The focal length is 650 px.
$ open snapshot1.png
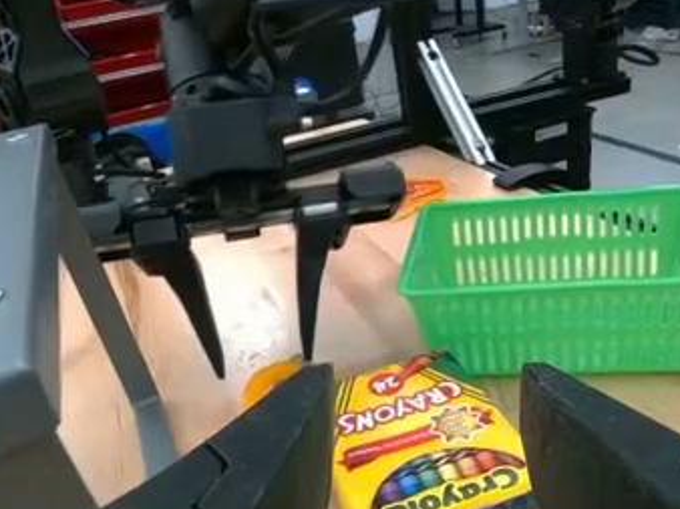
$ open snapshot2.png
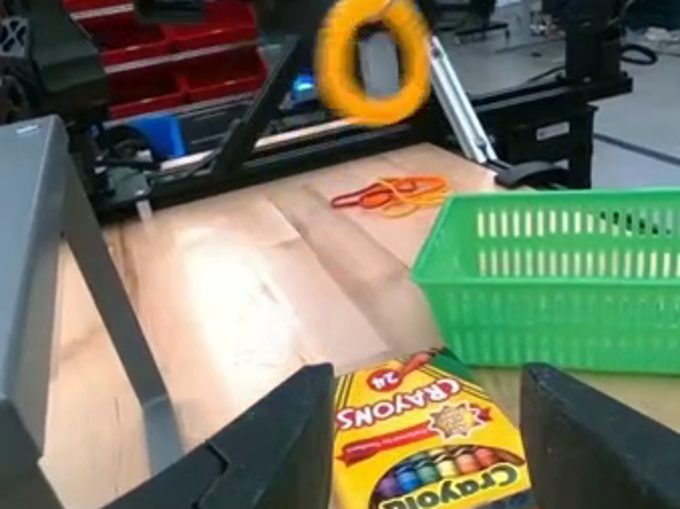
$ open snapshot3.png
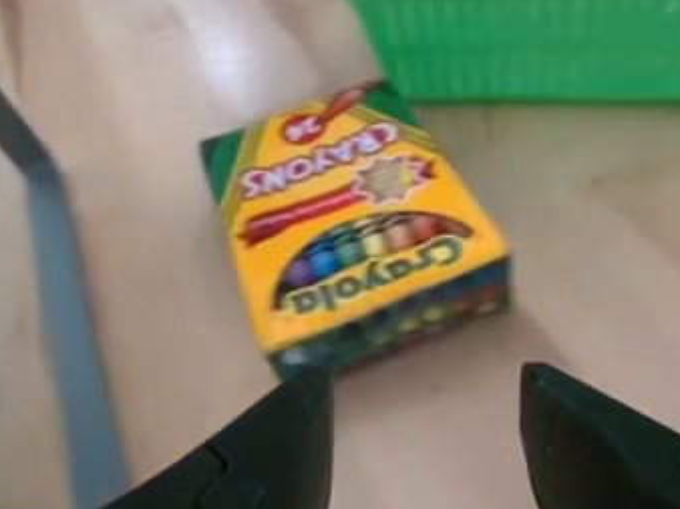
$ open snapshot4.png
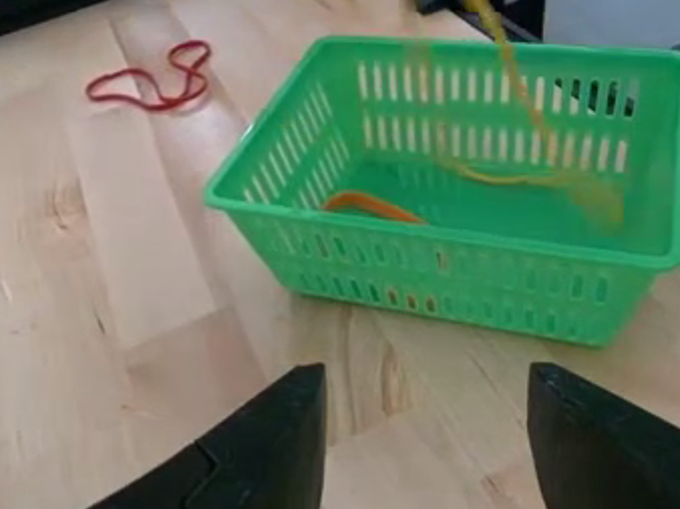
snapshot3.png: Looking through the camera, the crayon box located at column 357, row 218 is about 19.4 centimeters away.
